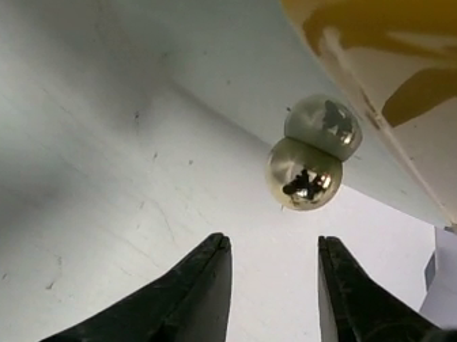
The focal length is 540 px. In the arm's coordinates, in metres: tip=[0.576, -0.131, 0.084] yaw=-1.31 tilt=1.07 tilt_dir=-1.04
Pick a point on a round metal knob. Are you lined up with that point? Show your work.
Round metal knob: pixel (305, 175)
Where the gripper would land, going straight down: (111, 180)
Gap right in the picture: about 0.013 m
Gap up in the picture: about 0.017 m
Picture right, in the arm's axes = (cos(yaw), sin(yaw)) = (cos(-1.31), sin(-1.31)) = (0.258, -0.966)
Picture up, in the arm's axes = (-sin(yaw), cos(yaw)) = (0.966, 0.258)
Move = gap right * picture right + gap up * picture up = 0.013 * (0.258, -0.966) + 0.017 * (0.966, 0.258) = (0.020, -0.008) m
Target = tip + move = (0.576, -0.131) + (0.020, -0.008) = (0.596, -0.139) m
Length of the move = sqrt(0.020^2 + (-0.008)^2) = 0.022 m
Lined up (within 0.02 m)? 0.022 >= 0.02, so no
